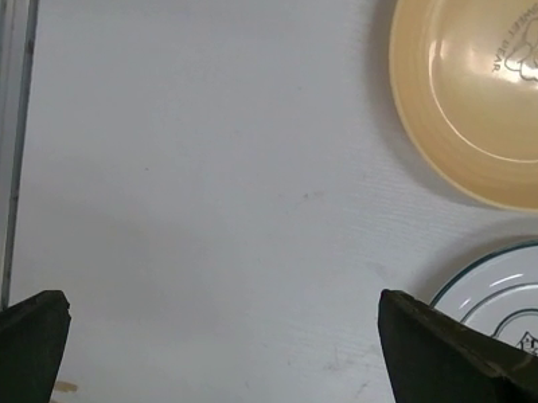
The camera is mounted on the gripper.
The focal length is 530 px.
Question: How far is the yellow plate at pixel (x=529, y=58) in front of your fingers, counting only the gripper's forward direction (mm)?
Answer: 215

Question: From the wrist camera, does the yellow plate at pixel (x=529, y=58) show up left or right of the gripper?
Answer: right

